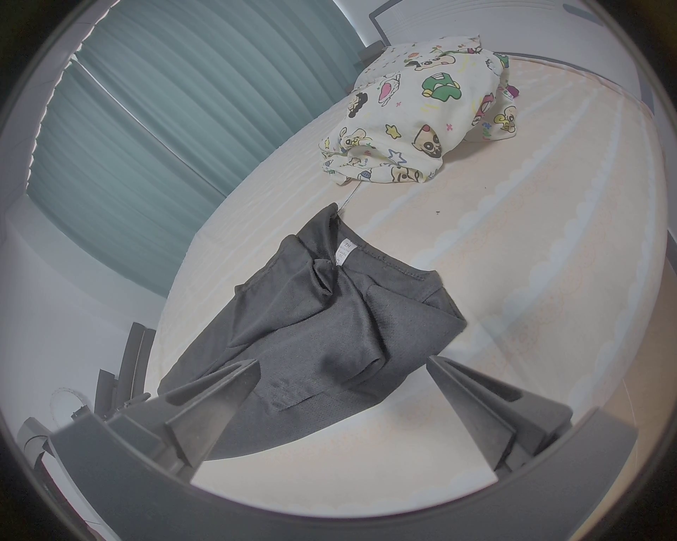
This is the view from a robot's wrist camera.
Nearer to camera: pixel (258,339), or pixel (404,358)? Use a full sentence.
Of pixel (258,339) and pixel (404,358), nearest the camera position is pixel (404,358).
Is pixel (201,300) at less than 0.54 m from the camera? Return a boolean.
true
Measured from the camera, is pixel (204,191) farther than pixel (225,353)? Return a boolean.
true
